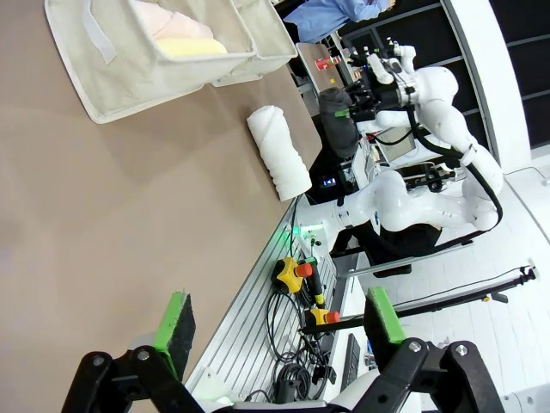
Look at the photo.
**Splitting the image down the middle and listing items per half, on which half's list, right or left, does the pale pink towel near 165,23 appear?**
left

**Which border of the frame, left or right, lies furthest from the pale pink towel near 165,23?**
right

